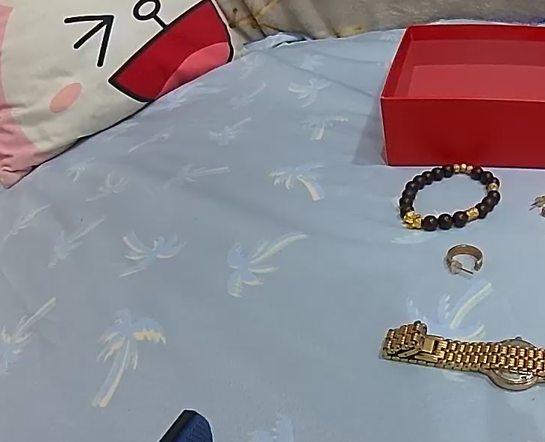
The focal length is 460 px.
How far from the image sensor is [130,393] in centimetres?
18.6

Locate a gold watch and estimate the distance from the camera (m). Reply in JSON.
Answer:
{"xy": [476, 355], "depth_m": 0.155}

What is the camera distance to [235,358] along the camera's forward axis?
0.620ft

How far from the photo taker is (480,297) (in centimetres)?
18.3

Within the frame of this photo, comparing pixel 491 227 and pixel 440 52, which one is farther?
pixel 440 52

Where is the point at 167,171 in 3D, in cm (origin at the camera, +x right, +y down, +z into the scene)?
(-8.7, -4.1, 37.1)

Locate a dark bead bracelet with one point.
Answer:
[448,198]

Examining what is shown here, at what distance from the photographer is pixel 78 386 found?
0.645 feet

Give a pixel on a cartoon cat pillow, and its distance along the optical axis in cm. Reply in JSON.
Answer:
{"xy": [86, 42], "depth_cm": 49.2}

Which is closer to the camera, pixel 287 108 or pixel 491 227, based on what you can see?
pixel 491 227

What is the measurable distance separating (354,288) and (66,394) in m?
0.149

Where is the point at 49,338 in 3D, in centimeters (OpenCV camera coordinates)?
(-12.8, 6.0, 23.1)

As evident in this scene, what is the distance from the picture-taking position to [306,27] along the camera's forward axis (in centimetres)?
65.3

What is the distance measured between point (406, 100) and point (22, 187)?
416mm

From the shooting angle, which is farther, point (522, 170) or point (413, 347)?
point (522, 170)

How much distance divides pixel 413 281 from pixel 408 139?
118mm

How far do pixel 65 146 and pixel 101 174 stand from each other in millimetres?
145

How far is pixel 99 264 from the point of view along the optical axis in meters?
0.279

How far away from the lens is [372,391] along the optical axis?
0.159 meters

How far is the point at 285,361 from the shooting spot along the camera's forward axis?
18.1 cm
